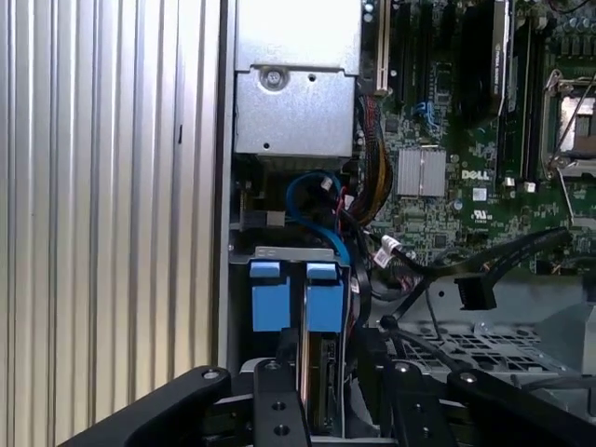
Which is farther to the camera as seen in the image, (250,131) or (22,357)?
(22,357)

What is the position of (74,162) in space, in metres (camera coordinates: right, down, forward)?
(-0.217, -0.063, 0.353)

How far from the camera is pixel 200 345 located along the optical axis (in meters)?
0.365

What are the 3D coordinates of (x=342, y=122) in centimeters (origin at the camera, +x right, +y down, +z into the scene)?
(2.3, -5.6, 19.5)

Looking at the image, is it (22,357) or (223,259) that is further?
(22,357)

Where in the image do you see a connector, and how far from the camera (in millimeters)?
(475, 293), 153 millimeters

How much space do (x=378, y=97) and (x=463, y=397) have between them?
287 millimetres

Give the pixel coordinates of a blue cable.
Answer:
[290,196]

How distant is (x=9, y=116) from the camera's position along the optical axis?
13.79 inches

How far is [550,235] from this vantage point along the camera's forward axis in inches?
7.92

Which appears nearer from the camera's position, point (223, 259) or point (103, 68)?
point (223, 259)

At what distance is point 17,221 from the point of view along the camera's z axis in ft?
1.161

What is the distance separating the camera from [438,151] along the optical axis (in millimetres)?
336

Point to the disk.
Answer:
(321, 368)

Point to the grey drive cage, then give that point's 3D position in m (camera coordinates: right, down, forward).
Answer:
[280, 252], at (-0.010, 0.014, 0.207)

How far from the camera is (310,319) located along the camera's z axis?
0.208 m

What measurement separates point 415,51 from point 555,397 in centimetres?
29.0

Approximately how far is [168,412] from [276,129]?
0.144 m

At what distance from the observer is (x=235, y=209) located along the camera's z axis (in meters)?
0.215

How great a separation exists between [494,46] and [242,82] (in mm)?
196

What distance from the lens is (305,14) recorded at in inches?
7.46
